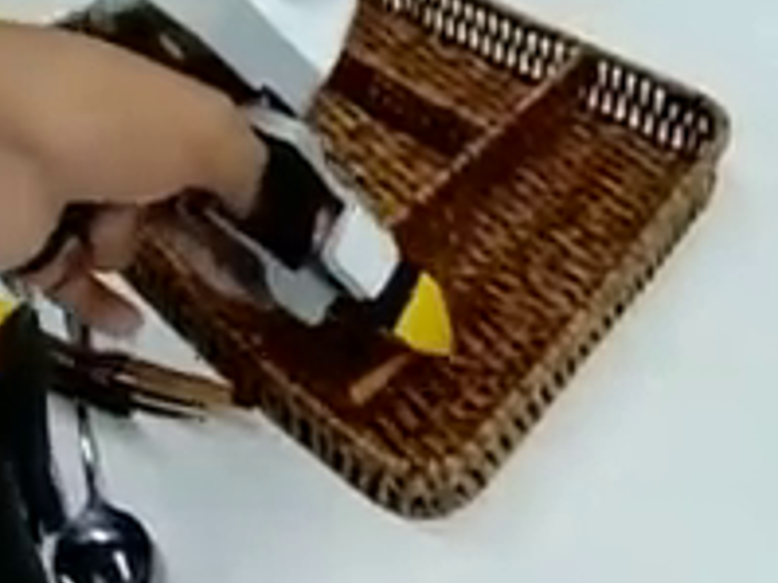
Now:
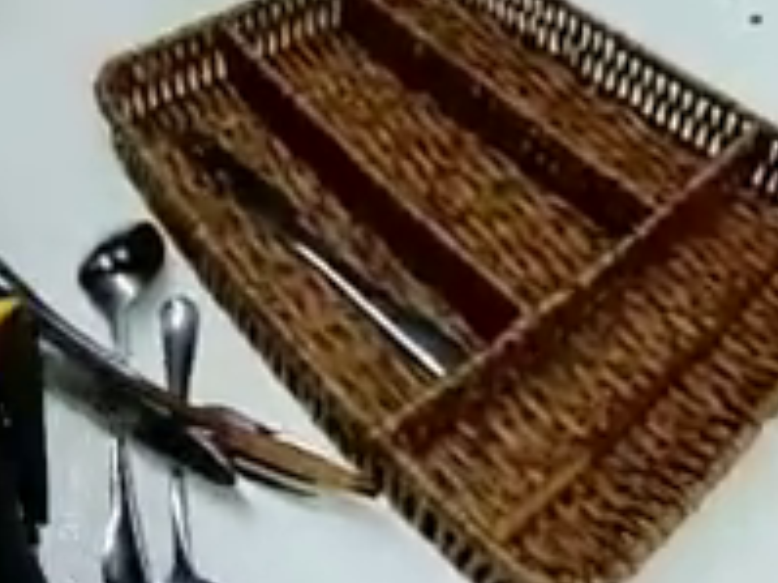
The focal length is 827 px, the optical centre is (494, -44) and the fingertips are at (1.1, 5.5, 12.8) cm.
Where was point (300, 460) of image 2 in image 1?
[185, 384]
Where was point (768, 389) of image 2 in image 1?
[602, 283]
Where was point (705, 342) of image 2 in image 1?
[553, 251]
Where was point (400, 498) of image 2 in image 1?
[277, 410]
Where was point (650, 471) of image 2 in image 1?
[507, 370]
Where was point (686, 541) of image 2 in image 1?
[548, 430]
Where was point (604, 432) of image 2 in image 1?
[461, 338]
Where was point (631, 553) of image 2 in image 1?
[496, 446]
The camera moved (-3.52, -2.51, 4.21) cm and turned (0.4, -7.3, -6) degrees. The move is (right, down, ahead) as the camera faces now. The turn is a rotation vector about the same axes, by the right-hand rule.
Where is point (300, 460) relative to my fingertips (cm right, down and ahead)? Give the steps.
In image 1: (185, 384)
Lens distortion: too large to triangulate
Estimated depth ≈ 27.2 cm
Right of the camera ≈ -7.6 cm
Down from the camera ≈ 19.6 cm
From the fingertips = (right, down, depth) - fingertips = (-7.6, 19.6, 27.2) - (1.1, 5.5, 12.8) = (-8.7, 14.1, 14.4) cm
Between the fingers? no
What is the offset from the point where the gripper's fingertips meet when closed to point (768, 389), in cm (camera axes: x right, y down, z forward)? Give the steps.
In image 1: (602, 283)
Lens distortion: too large to triangulate
Estimated depth ≈ 31.9 cm
Right of the camera ≈ 12.2 cm
Down from the camera ≈ 19.4 cm
From the fingertips = (right, down, depth) - fingertips = (12.2, 19.4, 31.9) - (1.1, 5.5, 12.8) = (11.1, 13.9, 19.1) cm
Between the fingers? no
